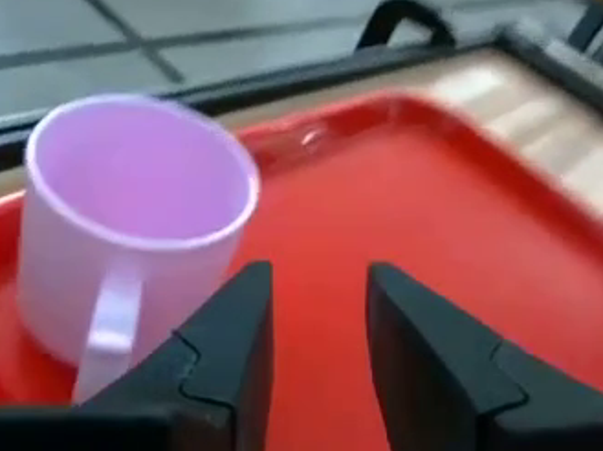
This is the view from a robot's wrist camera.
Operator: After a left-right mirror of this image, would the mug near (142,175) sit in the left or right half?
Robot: right
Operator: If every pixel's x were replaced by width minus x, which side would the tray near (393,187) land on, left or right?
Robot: left
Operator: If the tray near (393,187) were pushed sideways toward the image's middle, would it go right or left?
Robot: left
